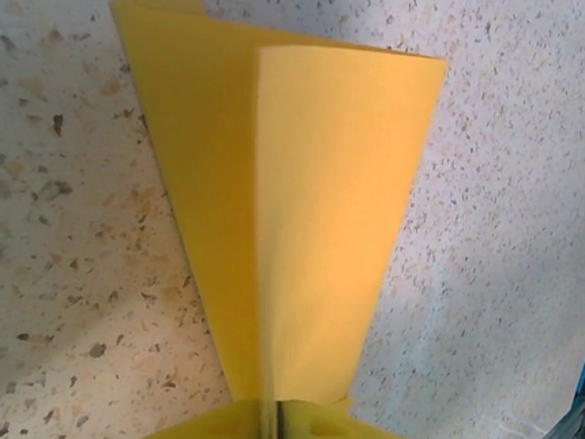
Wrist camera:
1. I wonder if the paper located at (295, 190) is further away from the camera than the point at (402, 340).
No
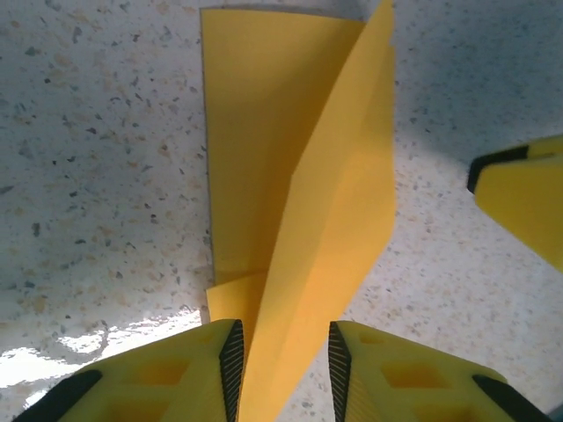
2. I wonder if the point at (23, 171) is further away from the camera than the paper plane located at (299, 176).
No
